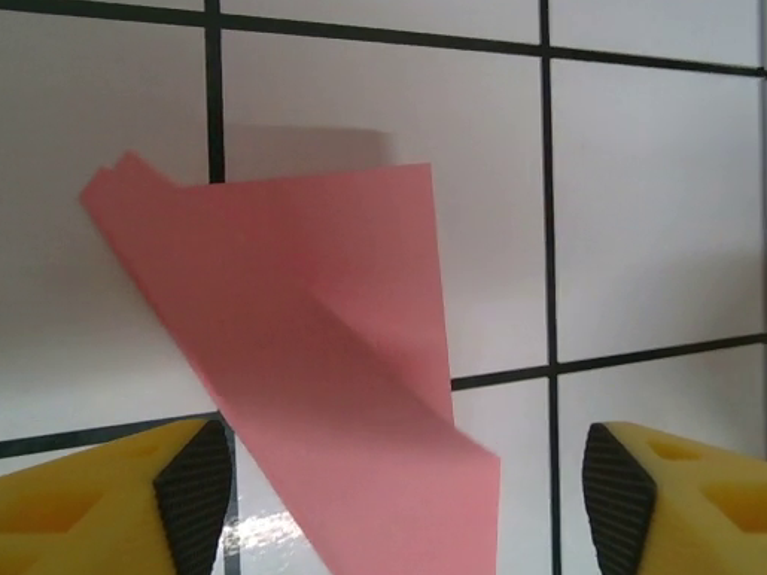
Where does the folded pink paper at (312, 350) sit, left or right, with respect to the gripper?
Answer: left
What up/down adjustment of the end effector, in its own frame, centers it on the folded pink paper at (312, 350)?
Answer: down: 2.3 centimeters
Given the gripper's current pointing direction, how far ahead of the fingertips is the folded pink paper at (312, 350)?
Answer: 5.4 centimeters
